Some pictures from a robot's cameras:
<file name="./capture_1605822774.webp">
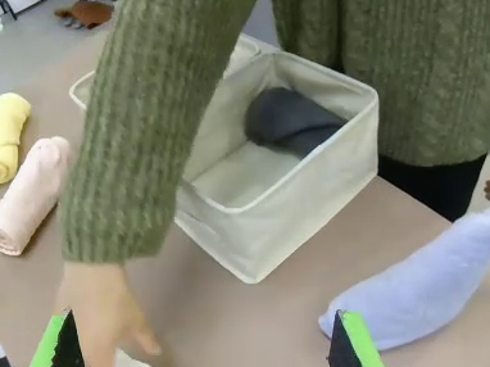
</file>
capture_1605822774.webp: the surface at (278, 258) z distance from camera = 61 centimetres
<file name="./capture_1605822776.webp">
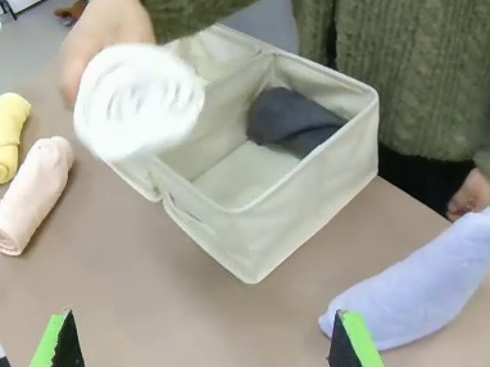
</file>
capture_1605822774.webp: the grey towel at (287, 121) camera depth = 71 centimetres
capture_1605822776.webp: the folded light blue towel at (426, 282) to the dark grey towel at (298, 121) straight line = 33 centimetres
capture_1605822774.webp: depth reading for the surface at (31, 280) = 67 centimetres
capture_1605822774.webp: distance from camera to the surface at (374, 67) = 61 centimetres
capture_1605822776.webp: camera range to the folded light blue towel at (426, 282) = 46 centimetres
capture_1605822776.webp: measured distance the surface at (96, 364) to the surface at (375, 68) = 56 centimetres
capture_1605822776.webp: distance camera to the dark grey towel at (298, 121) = 70 centimetres
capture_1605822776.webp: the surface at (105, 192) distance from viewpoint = 77 centimetres
